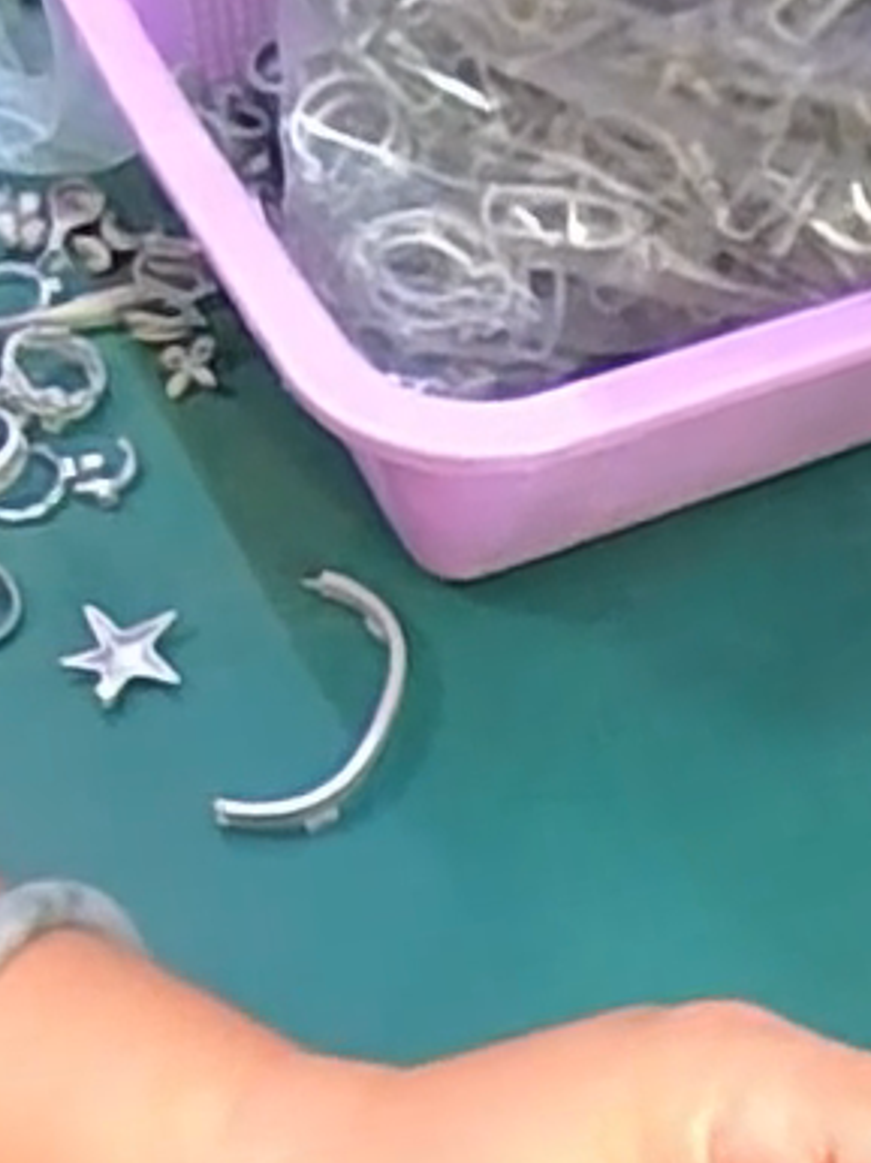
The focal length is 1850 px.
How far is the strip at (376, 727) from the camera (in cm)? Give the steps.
Edge pixels: (354, 577), (248, 835)
Real span ≈ 5.8 cm
Span in pixels = sqrt((354 - 248)^2 + (835 - 577)^2) = 279 px
Depth = focal length * real span / span in pixels = 1850 * 5.8 / 279 = 38.5 cm
